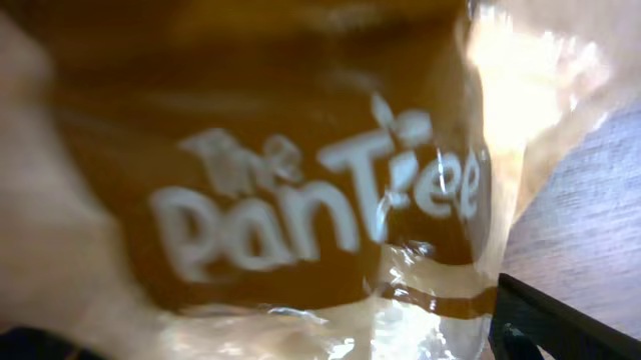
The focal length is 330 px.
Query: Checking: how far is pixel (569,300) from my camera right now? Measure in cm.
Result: 10.6 centimetres.
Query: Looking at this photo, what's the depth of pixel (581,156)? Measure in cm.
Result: 8.7 centimetres.
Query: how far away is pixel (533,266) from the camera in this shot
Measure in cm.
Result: 10.2 centimetres.
